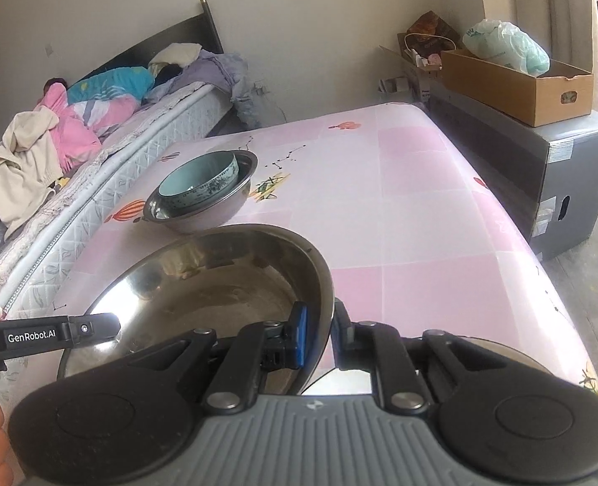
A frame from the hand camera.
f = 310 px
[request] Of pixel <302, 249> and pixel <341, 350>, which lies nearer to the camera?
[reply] pixel <341, 350>
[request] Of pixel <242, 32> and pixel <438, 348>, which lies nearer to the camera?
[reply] pixel <438, 348>
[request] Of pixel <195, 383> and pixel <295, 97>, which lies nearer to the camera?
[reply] pixel <195, 383>
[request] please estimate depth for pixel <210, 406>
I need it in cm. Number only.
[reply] 5.5
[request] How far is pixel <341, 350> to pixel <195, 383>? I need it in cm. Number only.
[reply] 4.8
